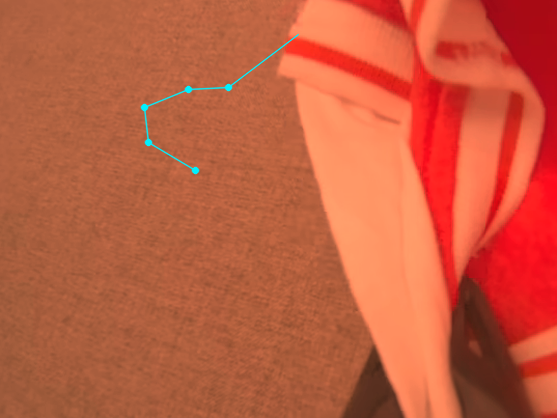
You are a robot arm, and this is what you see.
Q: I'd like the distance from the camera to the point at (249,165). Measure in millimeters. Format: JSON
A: {"answer_mm": 162}
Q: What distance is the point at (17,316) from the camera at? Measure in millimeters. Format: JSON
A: {"answer_mm": 189}
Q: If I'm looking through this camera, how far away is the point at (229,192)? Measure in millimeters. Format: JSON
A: {"answer_mm": 161}
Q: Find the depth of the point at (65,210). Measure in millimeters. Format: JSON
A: {"answer_mm": 197}
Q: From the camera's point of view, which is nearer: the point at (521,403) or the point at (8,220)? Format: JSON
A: {"answer": "point at (521,403)"}
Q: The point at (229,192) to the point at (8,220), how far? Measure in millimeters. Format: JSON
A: {"answer_mm": 97}
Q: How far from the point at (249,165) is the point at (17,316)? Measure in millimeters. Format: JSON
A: {"answer_mm": 93}
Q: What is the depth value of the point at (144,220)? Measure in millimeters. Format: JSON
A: {"answer_mm": 174}
